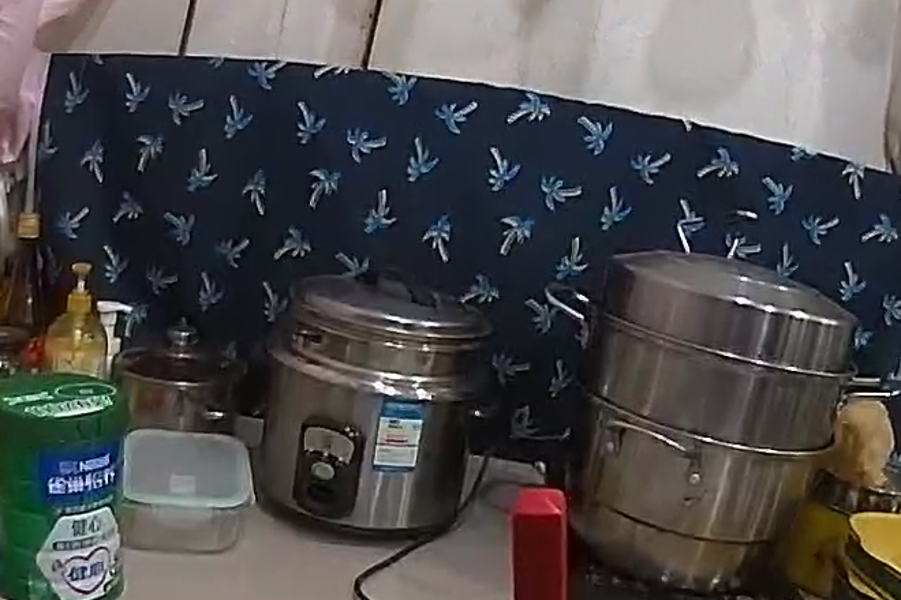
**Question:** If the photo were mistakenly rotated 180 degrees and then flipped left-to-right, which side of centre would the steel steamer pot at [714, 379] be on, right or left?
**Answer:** right

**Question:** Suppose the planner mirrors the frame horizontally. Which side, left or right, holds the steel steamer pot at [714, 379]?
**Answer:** left

